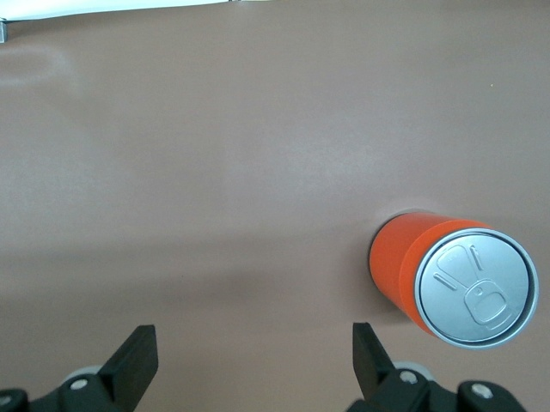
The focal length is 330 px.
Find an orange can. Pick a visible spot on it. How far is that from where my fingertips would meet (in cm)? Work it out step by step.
Where the fingertips would meet: pixel (255, 328), depth ≈ 16.4 cm
Orange can: pixel (462, 279), depth ≈ 44.4 cm
Ahead = object depth − fingertip depth = 44.4 − 16.4 = 28.0 cm
Right of the fingertips ≈ 26.0 cm
Down from the fingertips ≈ 3.7 cm
Straight-line distance = √(ahead² + right² + down²) = √(28.0² + 26.0² + 3.7²) = 38.4 cm
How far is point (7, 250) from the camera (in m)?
0.657
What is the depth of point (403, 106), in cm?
63.2
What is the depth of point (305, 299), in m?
0.651
